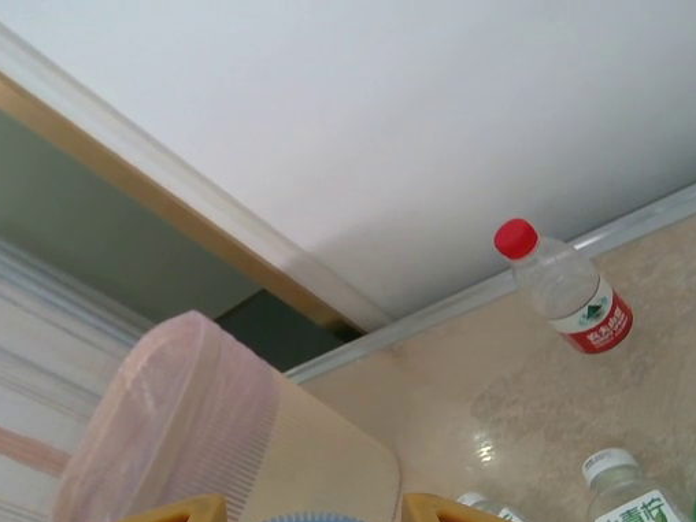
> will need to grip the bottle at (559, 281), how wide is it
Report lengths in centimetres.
Best guess: 6.0 cm.
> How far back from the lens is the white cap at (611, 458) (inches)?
I'd estimate 16.6 in.
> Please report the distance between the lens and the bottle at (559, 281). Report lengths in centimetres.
Around 45.6 cm.
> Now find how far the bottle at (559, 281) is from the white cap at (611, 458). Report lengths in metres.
Roughly 0.148 m in a straight line.
